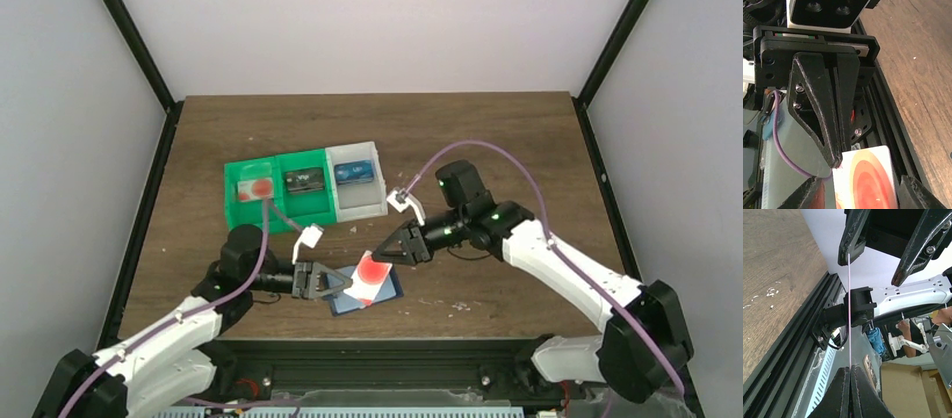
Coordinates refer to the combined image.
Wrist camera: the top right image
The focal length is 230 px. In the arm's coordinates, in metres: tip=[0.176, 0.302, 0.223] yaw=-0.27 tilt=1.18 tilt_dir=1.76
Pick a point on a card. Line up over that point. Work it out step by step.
Card: at (872, 195)
Where the gripper would land: (884, 194)
Error right in the picture ~ -0.013 m
Error up in the picture ~ 0.002 m
Picture right, in the arm's axes = (cos(yaw), sin(yaw)) = (cos(-0.27), sin(-0.27)) = (0.964, -0.267)
Picture up, in the arm's axes = (-sin(yaw), cos(yaw)) = (0.267, 0.964)
Move = error right * picture right + error up * picture up = -0.013 * (0.964, -0.267) + 0.002 * (0.267, 0.964) = (-0.012, 0.005) m
Target = tip + move = (0.176, 0.302) + (-0.012, 0.005) = (0.164, 0.307) m
Distance to move = sqrt((-0.012)**2 + 0.005**2) = 0.013 m
Lined up already (within 0.02 m)? 0.013 < 0.02, so yes
